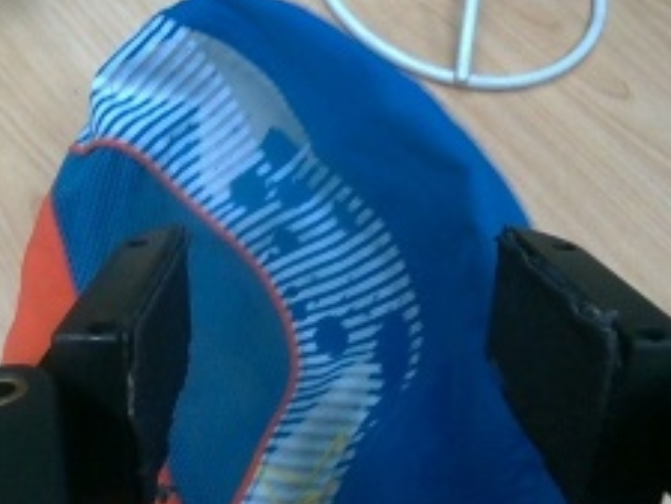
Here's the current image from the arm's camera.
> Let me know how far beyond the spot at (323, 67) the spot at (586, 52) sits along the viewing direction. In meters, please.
Along the viewing axis, the spot at (586, 52) lies beyond the spot at (323, 67) by 0.128 m.
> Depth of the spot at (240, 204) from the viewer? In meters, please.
The spot at (240, 204) is at a depth of 0.190 m.
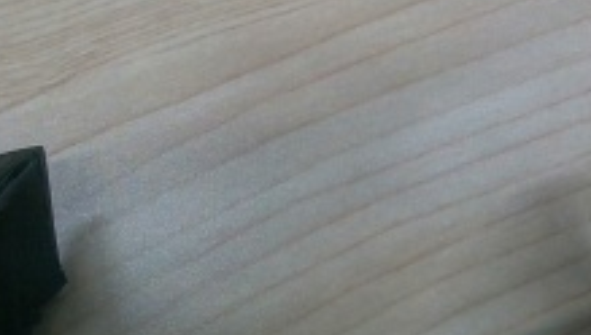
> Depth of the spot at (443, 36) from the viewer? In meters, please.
The spot at (443, 36) is at a depth of 0.128 m.
